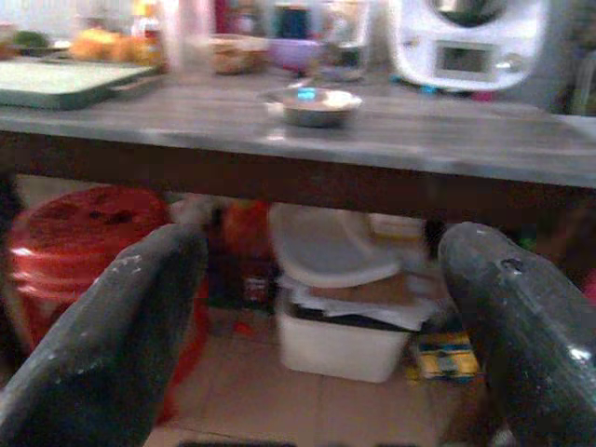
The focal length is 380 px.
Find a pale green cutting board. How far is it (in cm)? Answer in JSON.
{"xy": [71, 88], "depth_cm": 49.2}
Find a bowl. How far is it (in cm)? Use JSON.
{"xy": [292, 55], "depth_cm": 83.1}
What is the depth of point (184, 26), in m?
0.66
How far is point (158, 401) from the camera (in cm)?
7.3
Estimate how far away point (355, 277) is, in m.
0.88
